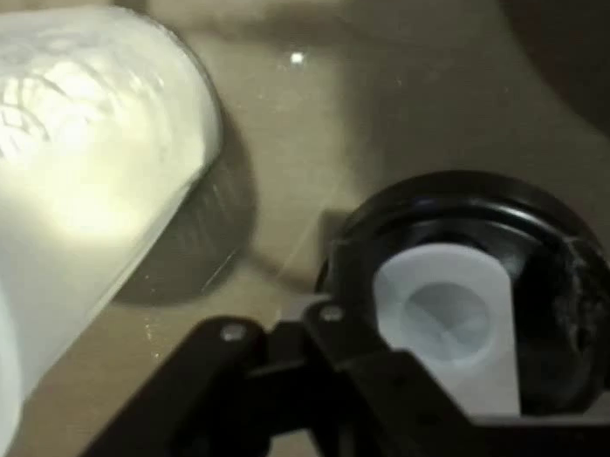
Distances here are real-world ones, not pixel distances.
### Please compute the straight-line distance between the spot at column 592, row 328 and the spot at column 172, row 237. Roughly is fine.
About 0.15 m

### Work out how far the spot at column 54, row 348 is from the camera's viewpoint. Roughly is fine.
About 0.13 m

### What's the depth to the spot at column 42, row 278? Roughly is fine.
About 0.12 m

### How far from the spot at column 90, row 411 is the spot at column 394, row 21? Roughly is fine.
About 0.21 m

### From the camera, how far is the spot at column 592, row 328? Roughly is fine.
About 0.14 m

### What is the depth value of the spot at column 113, row 353? Roughly is fine.
About 0.27 m

### Depth of the spot at column 90, row 411 from the viewer? Roughly is fine.
About 0.29 m

